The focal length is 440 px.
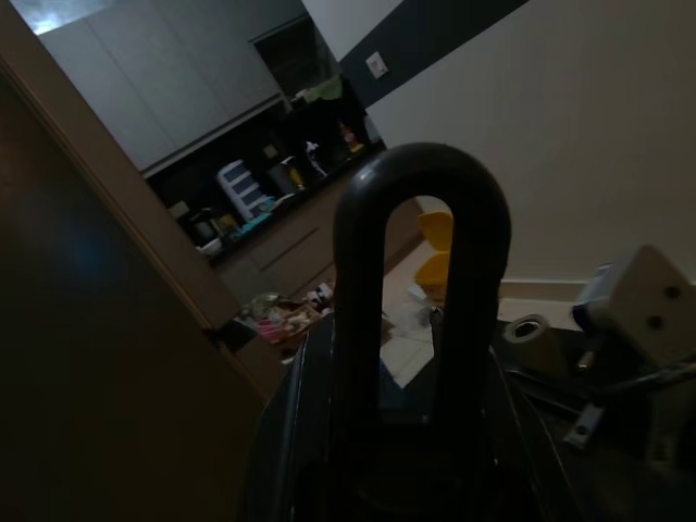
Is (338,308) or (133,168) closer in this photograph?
(338,308)

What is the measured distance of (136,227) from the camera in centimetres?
58.0

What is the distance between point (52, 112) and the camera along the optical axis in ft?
1.804

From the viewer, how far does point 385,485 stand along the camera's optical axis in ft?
0.236

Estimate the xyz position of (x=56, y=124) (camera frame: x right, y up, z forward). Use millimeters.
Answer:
(-364, 166, 548)

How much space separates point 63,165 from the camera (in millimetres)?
549

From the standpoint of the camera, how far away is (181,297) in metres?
0.601

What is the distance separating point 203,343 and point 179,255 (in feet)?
0.411

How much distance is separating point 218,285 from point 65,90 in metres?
0.310

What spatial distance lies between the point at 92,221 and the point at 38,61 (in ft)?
0.670

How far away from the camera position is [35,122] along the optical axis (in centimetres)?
54.3

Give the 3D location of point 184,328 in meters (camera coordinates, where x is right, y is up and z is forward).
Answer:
(-0.224, -0.095, 0.599)

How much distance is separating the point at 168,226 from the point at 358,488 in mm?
590

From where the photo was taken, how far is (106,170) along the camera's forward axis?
1.874 ft

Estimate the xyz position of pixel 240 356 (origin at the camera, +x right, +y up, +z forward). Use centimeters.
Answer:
(-15.7, -14.1, 64.0)

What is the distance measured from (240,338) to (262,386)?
0.078m

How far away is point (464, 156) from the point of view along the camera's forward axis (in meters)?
0.067

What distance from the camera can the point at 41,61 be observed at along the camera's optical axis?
1.796 feet

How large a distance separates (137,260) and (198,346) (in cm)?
14.0
